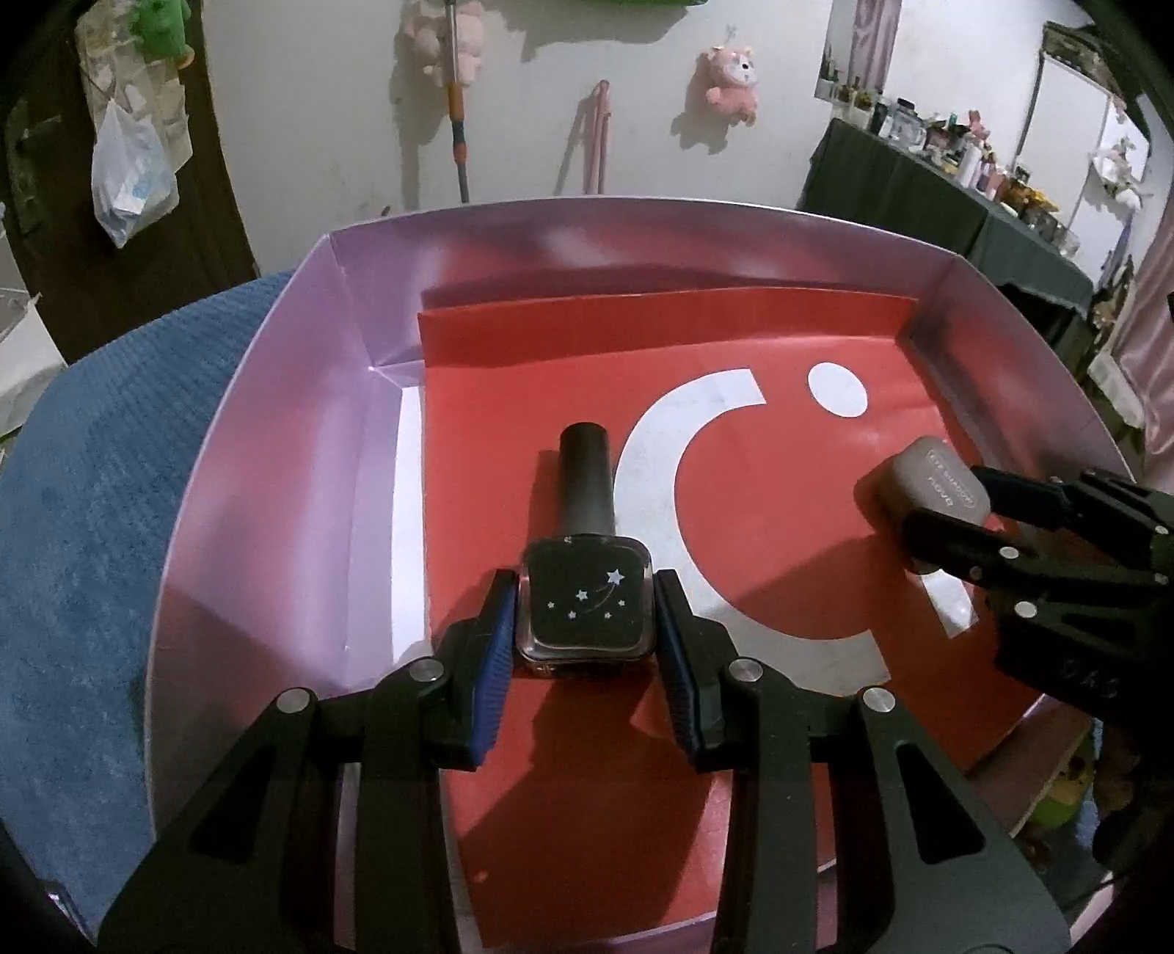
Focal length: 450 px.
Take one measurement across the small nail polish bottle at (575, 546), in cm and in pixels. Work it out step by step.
Real span: about 3.0 cm
Opposite edges: (527, 546), (644, 546)
Apparent span = 644 - 527 = 117 px
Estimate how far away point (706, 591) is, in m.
0.13
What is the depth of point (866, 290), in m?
0.19
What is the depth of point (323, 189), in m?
0.94
